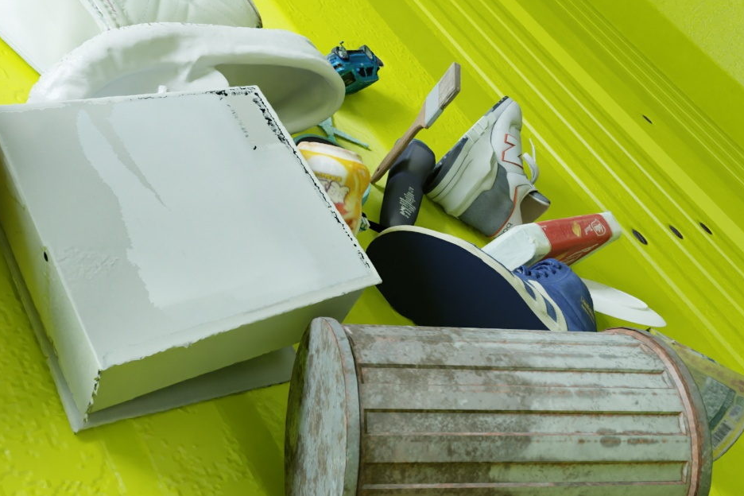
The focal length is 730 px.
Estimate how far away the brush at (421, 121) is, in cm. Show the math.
Opposite edges: (460, 70), (371, 184)
Real size parallel to the image plane: about 13.2 cm
Apparent size = sqrt((460 - 371)^2 + (184 - 70)^2) = 145 px
Depth = focal length * real size / apparent size = 730 * 13.2 / 145 = 66.5 cm
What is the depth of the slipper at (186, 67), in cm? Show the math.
Opposite edges: (41, 73), (340, 107)
Real size parallel to the image plane: about 21.6 cm
Apparent size = sqrt((340 - 41)^2 + (107 - 73)^2) = 301 px
Depth = focal length * real size / apparent size = 730 * 21.6 / 301 = 52.4 cm
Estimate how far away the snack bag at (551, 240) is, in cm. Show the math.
Opposite edges: (482, 249), (621, 228)
Real size parallel to the image plane: about 14.6 cm
Apparent size = sqrt((621 - 482)^2 + (249 - 228)^2) = 141 px
Depth = focal length * real size / apparent size = 730 * 14.6 / 141 = 75.6 cm
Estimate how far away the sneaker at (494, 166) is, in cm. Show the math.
Opposite edges: (520, 106), (428, 198)
Real size parallel to the image plane: about 14.6 cm
Apparent size = sqrt((520 - 428)^2 + (198 - 106)^2) = 130 px
Depth = focal length * real size / apparent size = 730 * 14.6 / 130 = 82.0 cm
